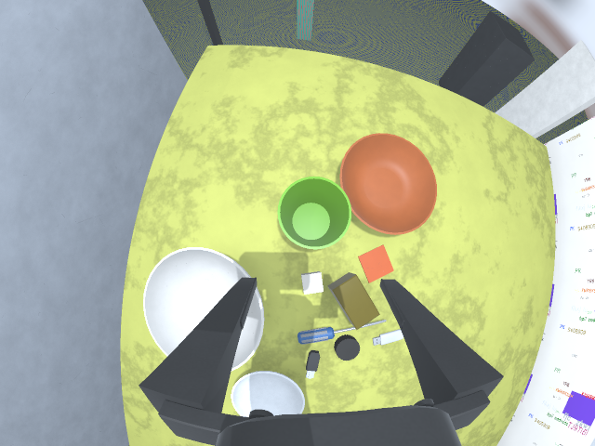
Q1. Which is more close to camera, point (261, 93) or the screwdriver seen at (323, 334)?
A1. the screwdriver seen at (323, 334)

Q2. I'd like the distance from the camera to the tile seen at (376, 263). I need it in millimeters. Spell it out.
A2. three hundred fifty-two millimetres

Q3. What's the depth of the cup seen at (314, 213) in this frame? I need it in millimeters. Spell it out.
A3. three hundred sixty-one millimetres

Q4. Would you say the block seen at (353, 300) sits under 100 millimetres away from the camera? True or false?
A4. false

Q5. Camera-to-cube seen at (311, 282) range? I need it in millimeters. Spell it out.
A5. three hundred twenty-three millimetres

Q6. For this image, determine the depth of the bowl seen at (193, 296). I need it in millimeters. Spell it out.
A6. three hundred forty-one millimetres

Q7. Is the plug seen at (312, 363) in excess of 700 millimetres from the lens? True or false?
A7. false

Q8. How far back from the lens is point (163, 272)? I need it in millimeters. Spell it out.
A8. three hundred millimetres

